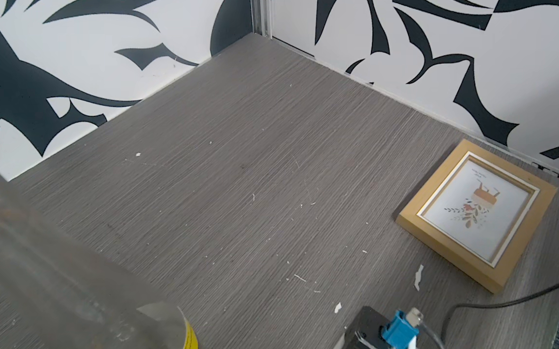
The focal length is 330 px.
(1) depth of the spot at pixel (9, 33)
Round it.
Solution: about 46 cm
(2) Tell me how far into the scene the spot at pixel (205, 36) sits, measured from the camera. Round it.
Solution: about 71 cm
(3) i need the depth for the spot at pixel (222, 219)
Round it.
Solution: about 46 cm
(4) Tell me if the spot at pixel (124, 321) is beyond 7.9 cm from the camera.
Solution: yes
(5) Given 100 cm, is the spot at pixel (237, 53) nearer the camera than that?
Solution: yes
